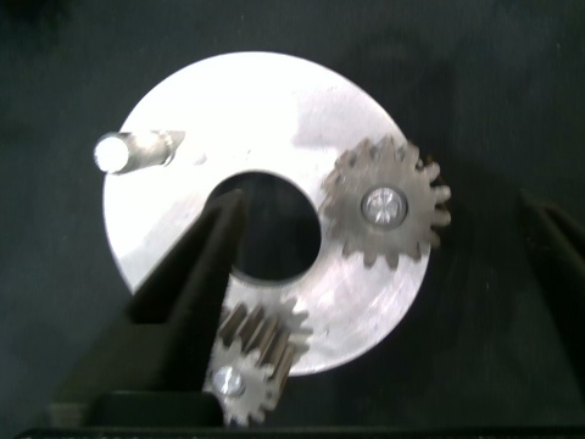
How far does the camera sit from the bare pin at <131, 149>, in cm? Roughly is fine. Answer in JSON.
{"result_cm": 13}
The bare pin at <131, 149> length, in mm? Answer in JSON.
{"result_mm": 30}
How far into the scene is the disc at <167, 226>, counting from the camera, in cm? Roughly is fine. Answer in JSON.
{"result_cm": 17}
